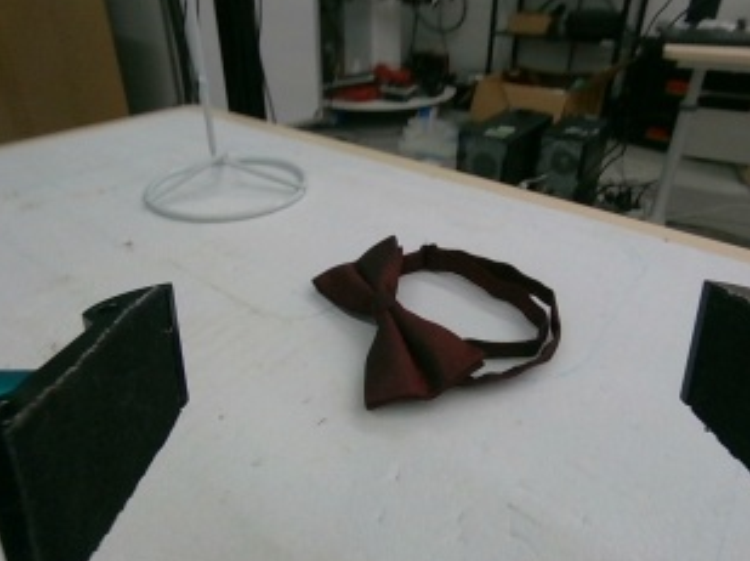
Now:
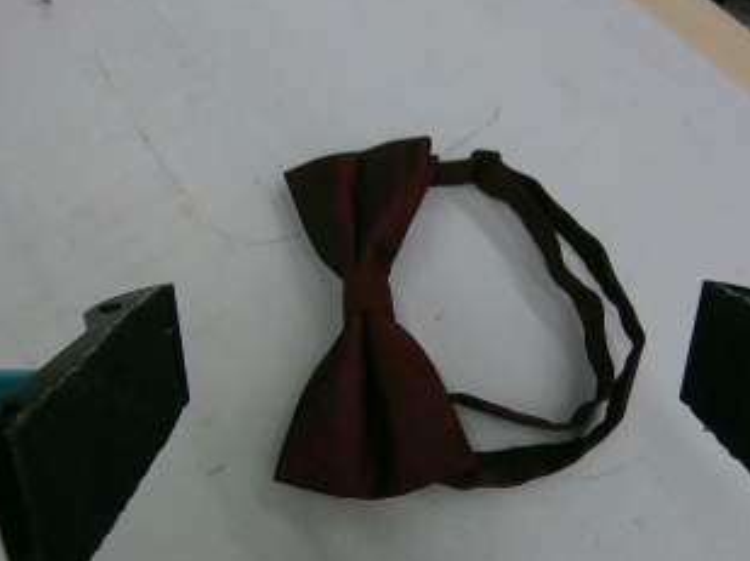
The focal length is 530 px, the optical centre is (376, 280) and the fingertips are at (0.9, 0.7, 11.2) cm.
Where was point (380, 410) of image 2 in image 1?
[418, 347]
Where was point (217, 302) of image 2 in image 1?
[289, 347]
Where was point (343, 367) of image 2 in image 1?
[389, 336]
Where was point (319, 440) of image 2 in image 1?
[387, 371]
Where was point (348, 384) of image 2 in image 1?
[394, 340]
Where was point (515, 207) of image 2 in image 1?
[457, 271]
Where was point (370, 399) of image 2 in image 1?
[410, 347]
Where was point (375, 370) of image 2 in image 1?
[407, 332]
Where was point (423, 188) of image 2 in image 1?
[400, 259]
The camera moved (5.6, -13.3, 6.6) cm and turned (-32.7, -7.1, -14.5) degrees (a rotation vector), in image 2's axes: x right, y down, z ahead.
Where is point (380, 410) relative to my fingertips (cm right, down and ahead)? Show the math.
In image 1: (418, 347)
Lens distortion: small
Corrected for the turn = (418, 347) rotated by (32.7, 7.1, 14.5) degrees = (515, 48)
Shift in y = 48 - 410 = -362 px
Pixels from centre = 48 - 280 = -232 px
Depth = (focal length * move down - pixels from centre * move ahead) / shift = (530 * (-13.3) - (-232) * 6.6) / (-362) = (-7049 - (-1531.2)) / (-362) = -5517.8 / (-362) = 15.2 cm
Right of the camera = (x - centre x) * depth / focal length = (380 - 376) * 15.2 / 530 = 0.1 cm
Down from the camera = (y - centre y) * depth / focal length = (410 - 280) * 15.2 / 530 = 3.7 cm
From the fingertips = (right, down, depth) - fingertips = (0.1, 3.7, 15.2) - (0.9, 0.7, 11.2) = (-0.8, 3.0, 4.0) cm
If I closed now, would that point be between the fingertips? no
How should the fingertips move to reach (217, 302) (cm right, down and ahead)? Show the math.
In image 1: (289, 347)
Lens distortion: small
Corrected for the turn = (289, 347) rotated by (32.7, 7.1, 14.5) degrees = (377, 13)
Shift in y = 13 - 302 = -289 px
Pixels from centre = 13 - 280 = -267 px
Depth = (focal length * move down - pixels from centre * move ahead) / shift = (530 * (-13.3) - (-267) * 6.6) / (-289) = (-7049 - (-1762.2)) / (-289) = -5286.8 / (-289) = 18.3 cm
Right of the camera = (x - centre x) * depth / focal length = (217 - 376) * 18.3 / 530 = -5.5 cm
Down from the camera = (y - centre y) * depth / focal length = (302 - 280) * 18.3 / 530 = 0.8 cm
From the fingertips = (right, down, depth) - fingertips = (-5.5, 0.8, 18.3) - (0.9, 0.7, 11.2) = (-6.4, 0.1, 7.1) cm
If I closed now, would that point be between the fingertips? no
